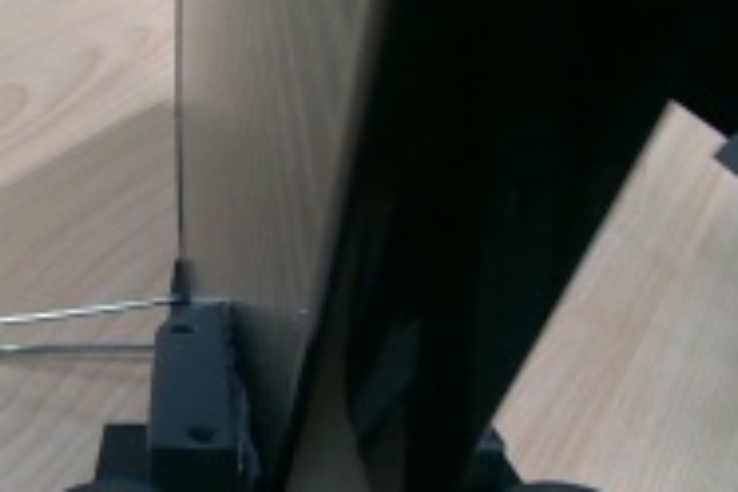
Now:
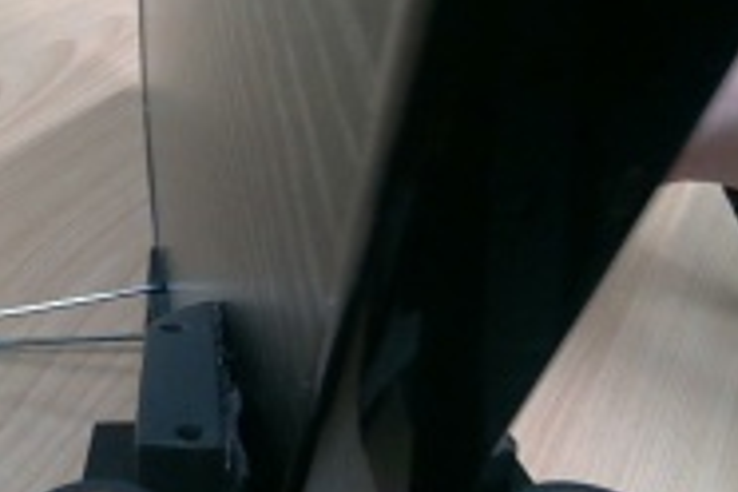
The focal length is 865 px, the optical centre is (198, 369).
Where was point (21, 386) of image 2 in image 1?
[42, 390]
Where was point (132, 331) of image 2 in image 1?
[153, 338]
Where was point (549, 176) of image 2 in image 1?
on the gripper
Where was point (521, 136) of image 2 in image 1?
on the gripper
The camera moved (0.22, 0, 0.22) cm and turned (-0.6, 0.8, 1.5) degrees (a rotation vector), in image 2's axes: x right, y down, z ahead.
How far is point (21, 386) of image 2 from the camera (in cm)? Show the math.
Match in image 1: (42, 390)
Lens distortion: small
Corrected for the turn = (42, 390) rotated by (0.6, -0.8, -1.5) degrees = (30, 385)
Parallax in x = 30 - 21 = 9 px, too small to triangulate
Depth ≈ 27.2 cm
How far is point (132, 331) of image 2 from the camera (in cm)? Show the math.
Match in image 1: (153, 338)
Lens distortion: small
Corrected for the turn = (153, 338) rotated by (0.6, -0.8, -1.5) degrees = (140, 330)
Parallax in x = 140 - 132 = 8 px, too small to triangulate
Depth ≈ 29.9 cm
